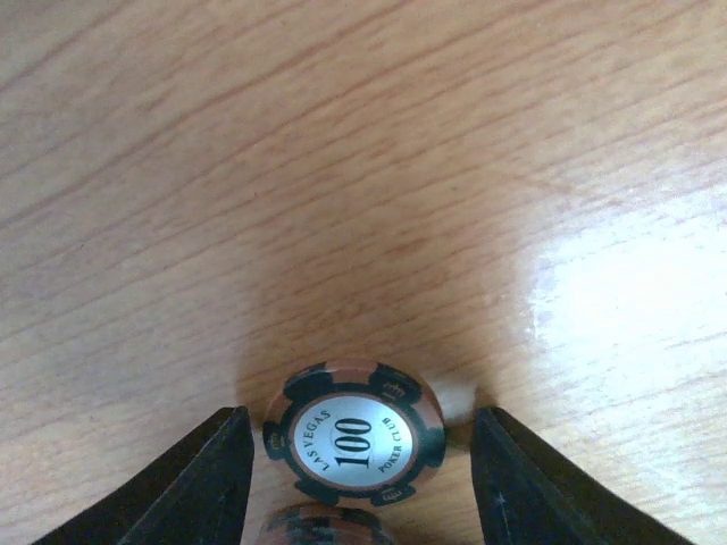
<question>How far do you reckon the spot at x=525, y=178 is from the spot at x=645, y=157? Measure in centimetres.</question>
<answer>About 1.9 centimetres.</answer>
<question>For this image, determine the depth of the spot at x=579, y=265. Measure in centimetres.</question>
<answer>About 7.9 centimetres.</answer>
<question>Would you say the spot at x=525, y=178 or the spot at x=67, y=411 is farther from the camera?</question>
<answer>The spot at x=67, y=411.</answer>
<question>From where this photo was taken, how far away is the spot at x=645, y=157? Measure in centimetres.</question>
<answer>About 7.1 centimetres.</answer>
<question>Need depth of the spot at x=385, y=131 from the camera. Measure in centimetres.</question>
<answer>About 7.2 centimetres.</answer>
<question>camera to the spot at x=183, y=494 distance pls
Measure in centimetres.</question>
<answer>About 6.2 centimetres.</answer>
